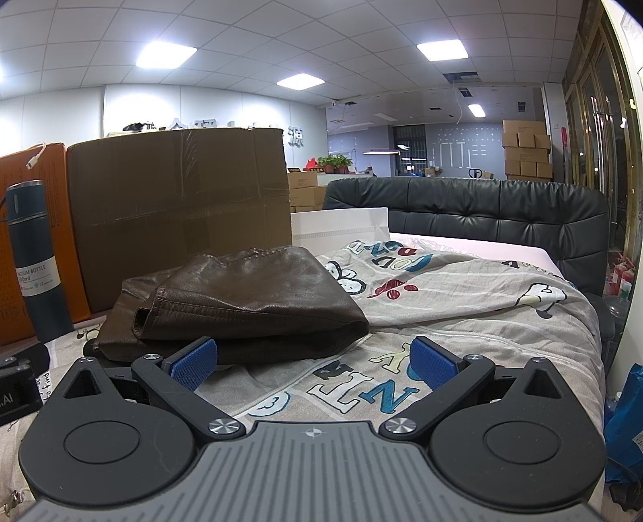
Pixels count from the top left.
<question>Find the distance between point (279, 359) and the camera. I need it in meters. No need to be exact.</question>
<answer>approx. 0.24 metres</answer>
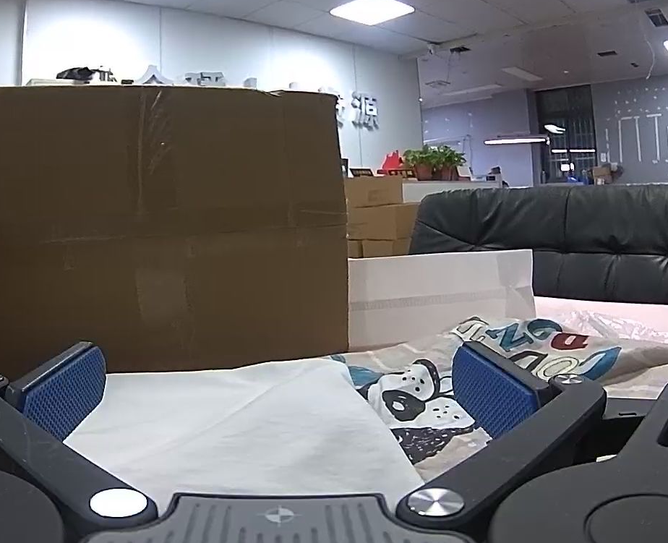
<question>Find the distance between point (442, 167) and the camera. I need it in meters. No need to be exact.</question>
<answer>approx. 3.46 metres</answer>
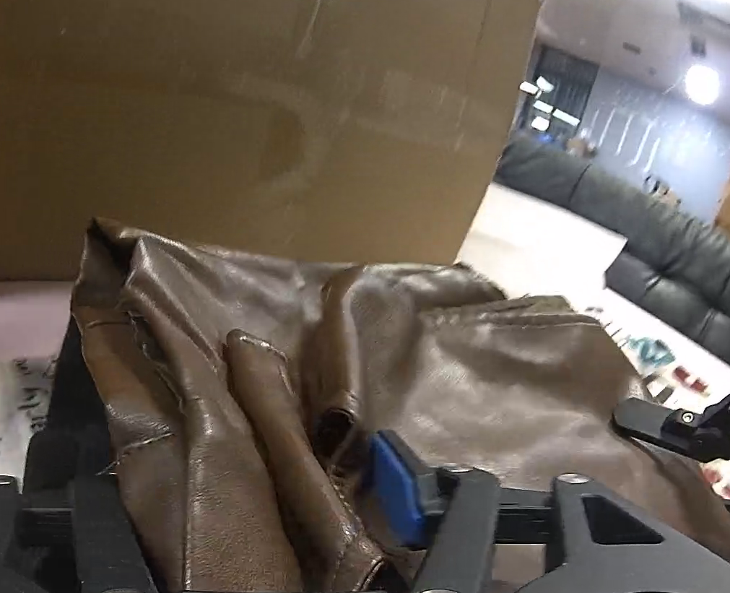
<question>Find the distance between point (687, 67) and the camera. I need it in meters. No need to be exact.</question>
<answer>approx. 4.52 metres</answer>
